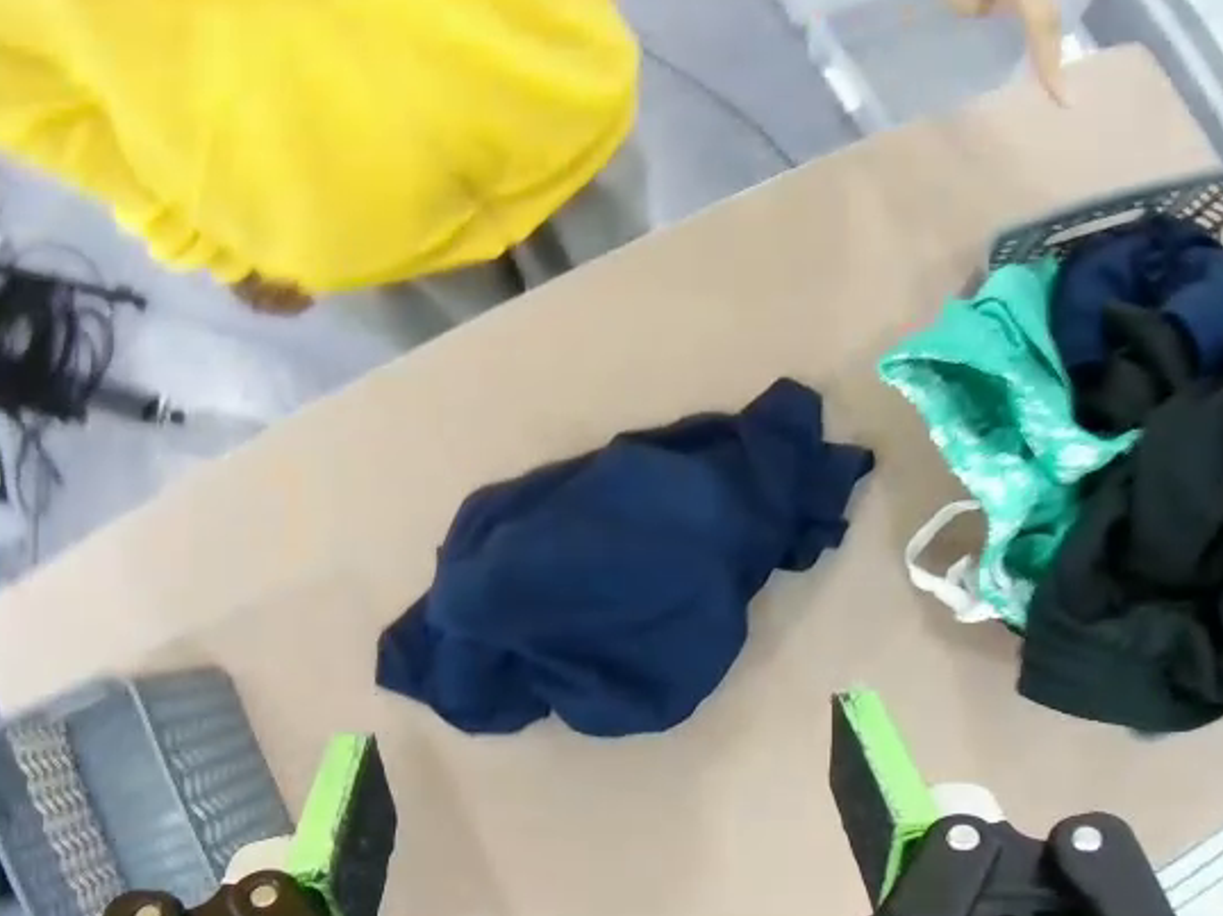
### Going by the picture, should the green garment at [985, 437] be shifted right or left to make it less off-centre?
Left

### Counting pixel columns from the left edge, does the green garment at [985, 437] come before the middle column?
No

